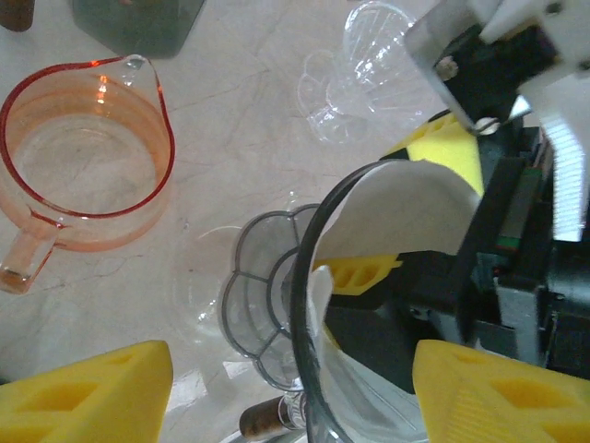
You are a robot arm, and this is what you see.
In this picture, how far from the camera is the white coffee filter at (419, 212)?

14.6 centimeters

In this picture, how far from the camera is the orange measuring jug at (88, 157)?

24.5 centimeters

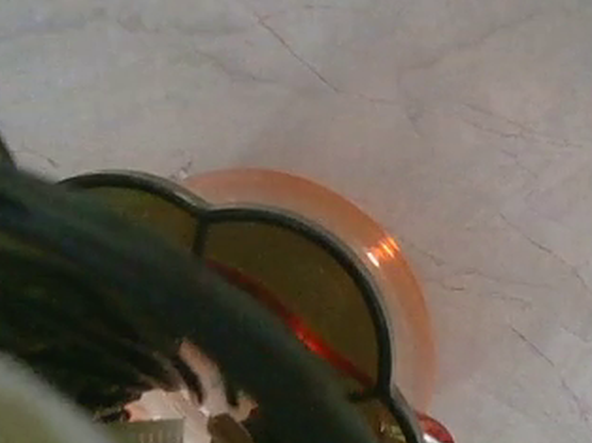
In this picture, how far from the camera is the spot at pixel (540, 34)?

20.5 centimeters

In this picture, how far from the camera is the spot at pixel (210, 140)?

22.2 centimeters

